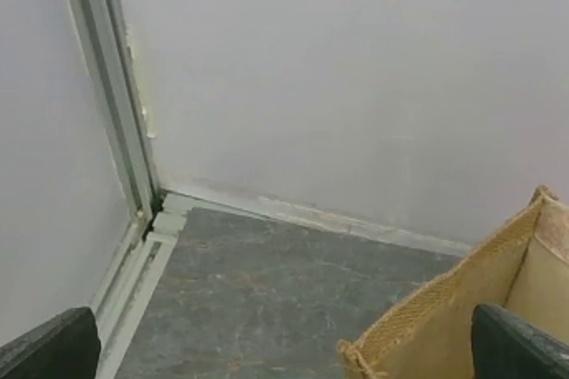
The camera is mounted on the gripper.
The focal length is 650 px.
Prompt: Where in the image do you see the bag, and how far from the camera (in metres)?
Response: x=430, y=351, 0.412 meters

